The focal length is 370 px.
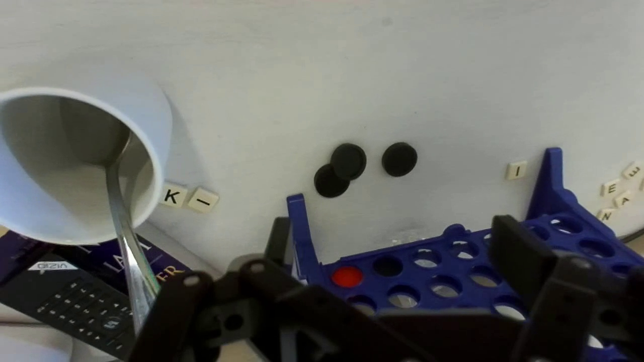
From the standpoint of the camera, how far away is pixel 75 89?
0.160 m

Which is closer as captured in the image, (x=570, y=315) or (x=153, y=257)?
(x=570, y=315)

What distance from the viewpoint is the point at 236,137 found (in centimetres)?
27.8

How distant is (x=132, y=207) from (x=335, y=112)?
0.525 ft

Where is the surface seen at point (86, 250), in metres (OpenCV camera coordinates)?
(-0.170, 0.048, 0.265)

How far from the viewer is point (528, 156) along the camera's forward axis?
364mm

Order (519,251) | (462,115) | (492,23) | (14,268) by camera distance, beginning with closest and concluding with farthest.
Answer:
(519,251)
(14,268)
(492,23)
(462,115)

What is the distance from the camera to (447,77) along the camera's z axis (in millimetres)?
298

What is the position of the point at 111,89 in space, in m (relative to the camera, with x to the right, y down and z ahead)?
(-0.107, -0.048, 0.186)

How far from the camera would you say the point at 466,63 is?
0.967ft

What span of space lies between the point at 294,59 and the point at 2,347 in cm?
31.6

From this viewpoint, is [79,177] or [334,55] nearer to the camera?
[79,177]

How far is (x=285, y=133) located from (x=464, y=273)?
18.2 cm

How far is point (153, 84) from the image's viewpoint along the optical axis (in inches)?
9.44

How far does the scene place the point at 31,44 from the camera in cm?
21.3

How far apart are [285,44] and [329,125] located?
72mm

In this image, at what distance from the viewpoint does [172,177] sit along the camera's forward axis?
0.282 meters

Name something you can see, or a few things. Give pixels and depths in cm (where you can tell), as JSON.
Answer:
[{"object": "white table", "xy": [241, 91], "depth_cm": 26.0}, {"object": "dark book", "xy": [159, 255], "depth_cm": 29.0}, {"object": "red token", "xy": [347, 277], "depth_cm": 29.9}, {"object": "black remote", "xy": [65, 301], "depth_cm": 25.8}, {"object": "white cup", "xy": [150, 110]}, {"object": "blue grid", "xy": [375, 284], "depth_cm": 29.0}]
